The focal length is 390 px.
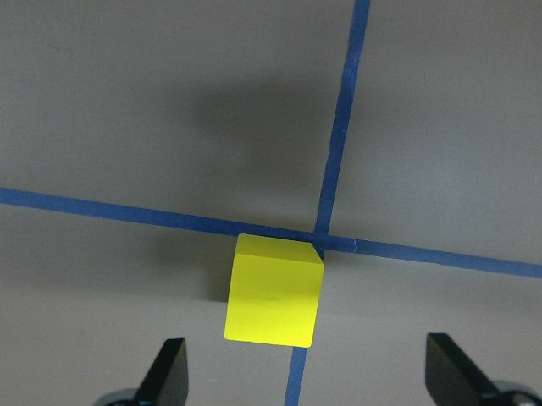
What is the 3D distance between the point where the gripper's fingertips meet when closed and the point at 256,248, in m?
0.080

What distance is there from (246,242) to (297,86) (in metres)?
0.104

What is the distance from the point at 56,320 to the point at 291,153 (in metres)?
0.193

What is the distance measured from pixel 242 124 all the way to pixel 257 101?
0.69 inches

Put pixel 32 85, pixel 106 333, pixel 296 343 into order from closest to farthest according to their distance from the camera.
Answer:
1. pixel 296 343
2. pixel 32 85
3. pixel 106 333

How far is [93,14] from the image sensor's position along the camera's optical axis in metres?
0.239

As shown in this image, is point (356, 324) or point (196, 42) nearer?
point (196, 42)

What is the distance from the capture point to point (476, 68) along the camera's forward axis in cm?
25.5

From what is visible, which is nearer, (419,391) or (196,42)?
(196,42)

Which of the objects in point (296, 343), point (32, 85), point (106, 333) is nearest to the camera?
point (296, 343)

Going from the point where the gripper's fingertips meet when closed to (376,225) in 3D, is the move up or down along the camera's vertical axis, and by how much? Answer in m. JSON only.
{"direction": "up", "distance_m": 0.043}

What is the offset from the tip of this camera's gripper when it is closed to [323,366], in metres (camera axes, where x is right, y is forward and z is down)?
(0.023, 0.118, 0.057)

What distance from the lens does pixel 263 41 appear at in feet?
0.808

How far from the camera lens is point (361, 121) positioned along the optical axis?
25.6 centimetres

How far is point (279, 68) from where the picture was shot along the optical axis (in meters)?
0.249

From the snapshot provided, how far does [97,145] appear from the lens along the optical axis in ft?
0.816

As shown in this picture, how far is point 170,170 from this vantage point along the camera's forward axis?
25.4cm

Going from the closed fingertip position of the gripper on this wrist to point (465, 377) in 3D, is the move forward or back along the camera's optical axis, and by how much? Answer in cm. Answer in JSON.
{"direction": "back", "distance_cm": 4.6}

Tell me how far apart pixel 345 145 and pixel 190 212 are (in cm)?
11.2

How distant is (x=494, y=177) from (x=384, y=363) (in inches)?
5.93

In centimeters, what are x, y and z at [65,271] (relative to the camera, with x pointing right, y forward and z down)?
(-13.7, 25.8, 4.4)

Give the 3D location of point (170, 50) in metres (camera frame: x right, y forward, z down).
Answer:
(-0.064, 0.244, -0.096)

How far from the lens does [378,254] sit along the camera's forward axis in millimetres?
269

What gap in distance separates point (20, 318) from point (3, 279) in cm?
2.8

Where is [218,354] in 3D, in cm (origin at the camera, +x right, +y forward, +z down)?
(-3.8, 27.2, 10.4)

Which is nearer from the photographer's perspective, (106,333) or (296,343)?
(296,343)

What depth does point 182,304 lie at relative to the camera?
0.873 ft
